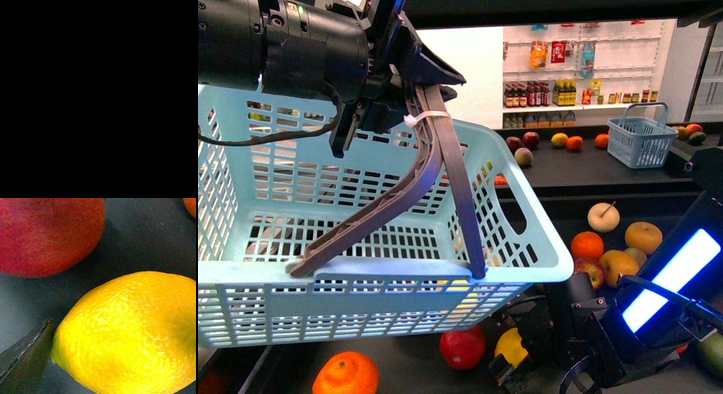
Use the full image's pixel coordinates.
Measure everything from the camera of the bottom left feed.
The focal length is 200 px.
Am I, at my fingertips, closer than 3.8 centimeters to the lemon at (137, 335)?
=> yes
